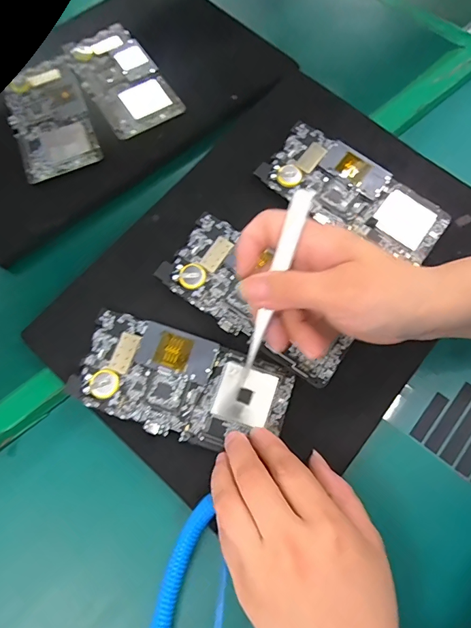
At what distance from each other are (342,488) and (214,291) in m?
0.166

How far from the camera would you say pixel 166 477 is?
0.289 m

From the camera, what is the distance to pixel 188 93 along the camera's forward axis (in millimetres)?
397

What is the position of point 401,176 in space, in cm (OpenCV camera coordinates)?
(14.3, -11.8, 34.5)

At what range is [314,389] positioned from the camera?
0.987 feet

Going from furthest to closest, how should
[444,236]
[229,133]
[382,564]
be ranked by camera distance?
[229,133] > [444,236] > [382,564]

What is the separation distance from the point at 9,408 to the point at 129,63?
34.8 centimetres

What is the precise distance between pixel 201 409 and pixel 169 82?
32.1 cm

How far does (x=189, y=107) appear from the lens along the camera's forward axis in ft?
1.293

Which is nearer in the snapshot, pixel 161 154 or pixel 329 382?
pixel 329 382

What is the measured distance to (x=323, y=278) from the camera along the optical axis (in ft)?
0.726

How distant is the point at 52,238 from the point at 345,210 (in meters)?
0.262

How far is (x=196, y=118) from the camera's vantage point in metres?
0.392

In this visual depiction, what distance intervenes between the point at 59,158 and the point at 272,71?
8.74 inches

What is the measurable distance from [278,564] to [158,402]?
0.134 m

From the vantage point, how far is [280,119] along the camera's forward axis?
371 millimetres

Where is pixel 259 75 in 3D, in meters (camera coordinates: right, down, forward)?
(0.024, -0.235, 0.396)

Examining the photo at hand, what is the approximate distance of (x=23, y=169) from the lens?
370 millimetres

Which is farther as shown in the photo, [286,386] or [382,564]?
[286,386]

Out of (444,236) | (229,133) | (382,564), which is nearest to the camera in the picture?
(382,564)

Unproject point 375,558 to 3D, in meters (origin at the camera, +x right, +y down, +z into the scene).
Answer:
(0.076, 0.133, 0.219)

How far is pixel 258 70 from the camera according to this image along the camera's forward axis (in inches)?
15.68
